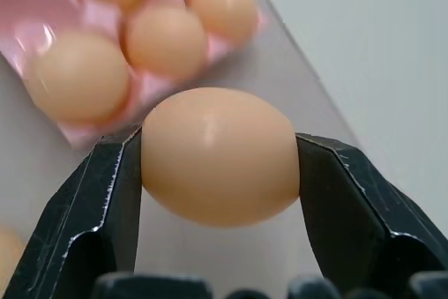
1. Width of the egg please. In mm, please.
43
